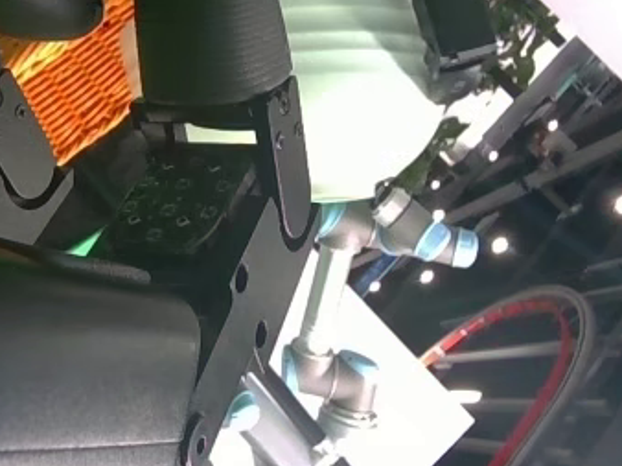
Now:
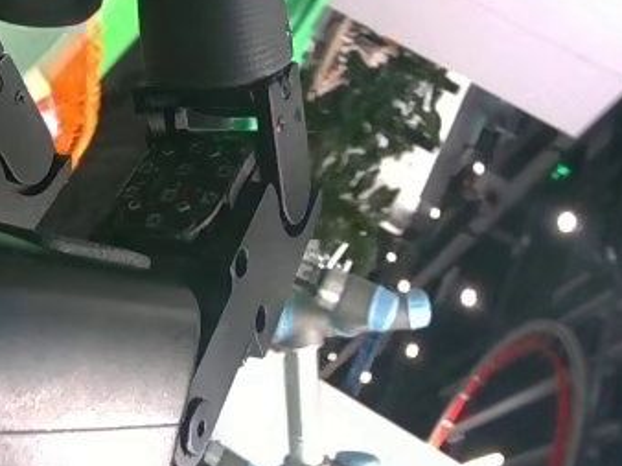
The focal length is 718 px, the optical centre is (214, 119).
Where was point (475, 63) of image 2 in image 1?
[594, 24]
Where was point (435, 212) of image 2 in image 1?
[492, 155]
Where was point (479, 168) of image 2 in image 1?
[553, 125]
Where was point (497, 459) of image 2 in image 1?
[476, 396]
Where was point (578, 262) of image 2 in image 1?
out of view
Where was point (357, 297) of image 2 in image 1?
[414, 223]
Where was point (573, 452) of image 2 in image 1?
[551, 412]
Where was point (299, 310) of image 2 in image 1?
[348, 216]
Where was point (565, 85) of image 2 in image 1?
out of view
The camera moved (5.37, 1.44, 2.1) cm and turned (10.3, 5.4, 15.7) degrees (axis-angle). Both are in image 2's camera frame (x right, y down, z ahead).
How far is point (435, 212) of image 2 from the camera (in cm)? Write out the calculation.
Match in image 1: (492, 155)
Lens distortion: small
Without the rotation = (492, 155) rotated by (-10.3, -5.4, -15.7) degrees = (438, 215)
Shift in x = 438 − 435 = 3 px, too small to triangulate
Depth by eye ≈ 572.6 cm
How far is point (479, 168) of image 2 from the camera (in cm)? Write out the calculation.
Match in image 1: (553, 125)
Lens distortion: small
Without the rotation = (553, 125) rotated by (-10.3, -5.4, -15.7) degrees = (483, 170)
Shift in x = 483 − 479 = 4 px, too small to triangulate
Depth by eye ≈ 561.9 cm
